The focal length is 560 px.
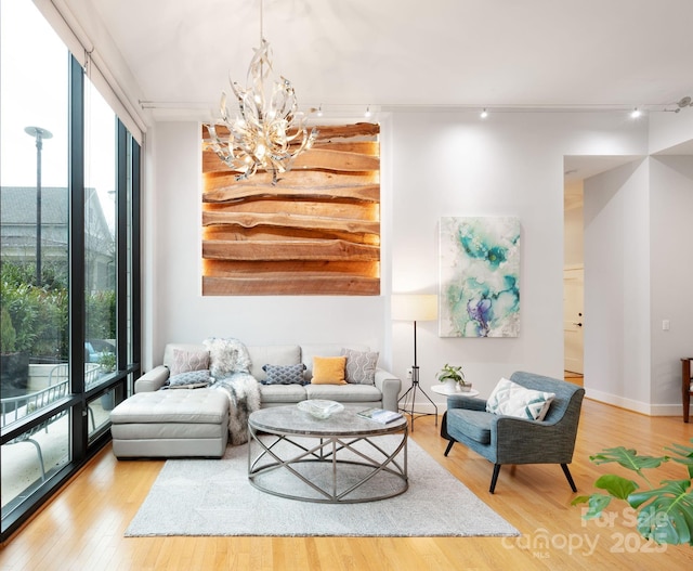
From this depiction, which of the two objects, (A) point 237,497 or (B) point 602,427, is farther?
(B) point 602,427

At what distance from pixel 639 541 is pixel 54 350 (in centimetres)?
372

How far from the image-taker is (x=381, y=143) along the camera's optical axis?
6527mm

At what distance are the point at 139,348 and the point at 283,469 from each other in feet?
8.74

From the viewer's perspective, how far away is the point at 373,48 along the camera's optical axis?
4.67 metres

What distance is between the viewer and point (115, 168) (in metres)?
5.35

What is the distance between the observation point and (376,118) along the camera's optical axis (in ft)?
21.0

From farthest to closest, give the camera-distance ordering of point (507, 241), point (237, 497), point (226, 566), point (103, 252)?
point (507, 241), point (103, 252), point (237, 497), point (226, 566)

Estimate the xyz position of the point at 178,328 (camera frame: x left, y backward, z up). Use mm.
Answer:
(1898, -6316, -488)

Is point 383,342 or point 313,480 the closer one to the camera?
point 313,480

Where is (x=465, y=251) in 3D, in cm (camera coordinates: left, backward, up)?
(-131, -619, 37)

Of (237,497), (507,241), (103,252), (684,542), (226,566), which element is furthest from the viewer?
(507,241)

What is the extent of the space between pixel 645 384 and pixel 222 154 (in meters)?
5.26

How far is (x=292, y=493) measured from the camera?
3.63 metres

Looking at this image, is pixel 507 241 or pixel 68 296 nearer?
pixel 68 296

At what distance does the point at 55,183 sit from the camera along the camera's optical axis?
3775 mm

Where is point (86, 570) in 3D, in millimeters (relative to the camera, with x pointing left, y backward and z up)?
(1218, -2621, -1332)

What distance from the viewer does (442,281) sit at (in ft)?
20.2

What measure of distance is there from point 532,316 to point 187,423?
387 centimetres

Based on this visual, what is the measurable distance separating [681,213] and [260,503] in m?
5.67

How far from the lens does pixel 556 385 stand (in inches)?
157

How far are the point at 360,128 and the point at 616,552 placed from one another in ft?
16.6

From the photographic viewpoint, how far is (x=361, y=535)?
9.93 feet
